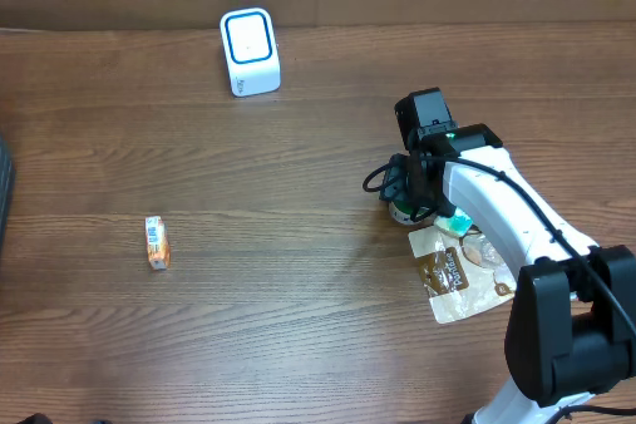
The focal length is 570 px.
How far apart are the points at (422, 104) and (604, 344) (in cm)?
34.2
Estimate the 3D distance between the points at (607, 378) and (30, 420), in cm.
47.0
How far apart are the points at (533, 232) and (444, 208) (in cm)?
30.0
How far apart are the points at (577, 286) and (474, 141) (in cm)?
19.5
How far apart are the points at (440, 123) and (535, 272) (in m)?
0.28
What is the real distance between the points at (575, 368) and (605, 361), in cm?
2.6
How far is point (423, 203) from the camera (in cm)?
79.9
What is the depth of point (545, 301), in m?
0.45
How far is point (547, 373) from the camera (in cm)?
46.5
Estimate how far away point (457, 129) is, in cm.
64.0
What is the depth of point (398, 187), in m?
0.81
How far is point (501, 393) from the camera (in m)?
0.61
